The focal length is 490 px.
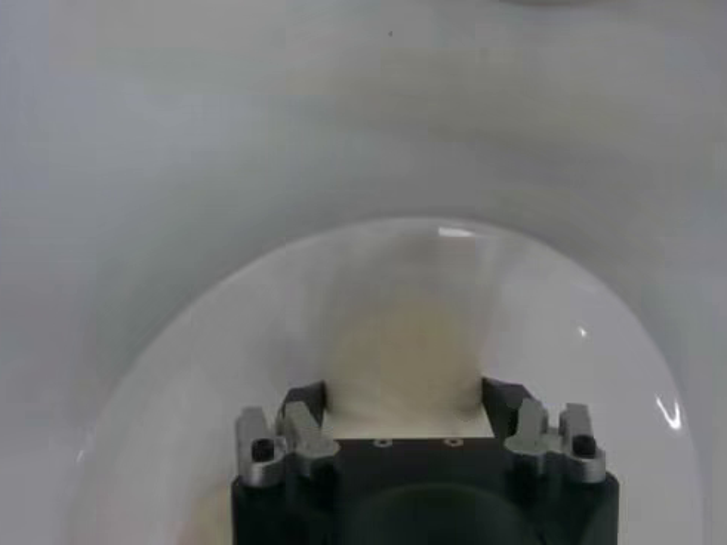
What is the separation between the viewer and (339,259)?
8.37 inches

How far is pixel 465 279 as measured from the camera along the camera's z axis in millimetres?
227

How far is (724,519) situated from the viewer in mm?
285

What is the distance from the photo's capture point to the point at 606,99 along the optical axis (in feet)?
0.883

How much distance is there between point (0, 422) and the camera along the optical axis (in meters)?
0.215

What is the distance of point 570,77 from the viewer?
26.5cm

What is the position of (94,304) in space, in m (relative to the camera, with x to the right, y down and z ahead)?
(-0.120, 0.014, 0.222)

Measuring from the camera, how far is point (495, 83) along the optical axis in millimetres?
257

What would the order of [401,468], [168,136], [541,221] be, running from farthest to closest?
1. [541,221]
2. [168,136]
3. [401,468]

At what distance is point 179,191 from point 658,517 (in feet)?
0.971

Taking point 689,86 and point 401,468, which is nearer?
point 401,468

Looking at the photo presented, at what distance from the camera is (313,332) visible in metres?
0.222

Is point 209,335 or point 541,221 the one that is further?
point 541,221

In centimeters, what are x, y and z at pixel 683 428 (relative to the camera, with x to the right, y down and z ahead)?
(16.8, 8.2, 24.5)

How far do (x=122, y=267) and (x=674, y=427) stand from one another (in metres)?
0.284

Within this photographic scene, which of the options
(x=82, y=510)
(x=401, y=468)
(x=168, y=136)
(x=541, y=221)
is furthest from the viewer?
(x=541, y=221)

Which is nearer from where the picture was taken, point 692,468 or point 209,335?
point 209,335

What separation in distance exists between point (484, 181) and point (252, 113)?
0.399 feet

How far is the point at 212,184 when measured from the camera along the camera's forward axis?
231 mm

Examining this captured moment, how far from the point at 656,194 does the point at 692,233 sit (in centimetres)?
3.3

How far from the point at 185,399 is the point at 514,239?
16.2cm

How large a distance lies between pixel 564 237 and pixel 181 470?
224 mm

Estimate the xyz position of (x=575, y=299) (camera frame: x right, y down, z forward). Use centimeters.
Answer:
(10.4, 1.3, 23.4)
